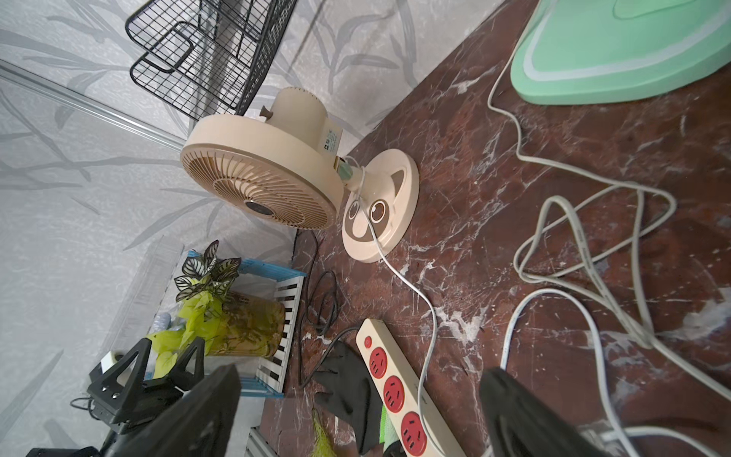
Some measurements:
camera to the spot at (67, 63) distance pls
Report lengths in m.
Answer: 0.629 m
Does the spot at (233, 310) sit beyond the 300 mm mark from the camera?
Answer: yes
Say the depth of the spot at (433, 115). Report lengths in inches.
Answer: 18.2 in
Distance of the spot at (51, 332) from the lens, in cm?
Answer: 58.6 cm
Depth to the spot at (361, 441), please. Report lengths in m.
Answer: 0.358 m
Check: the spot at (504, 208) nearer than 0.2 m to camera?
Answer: no
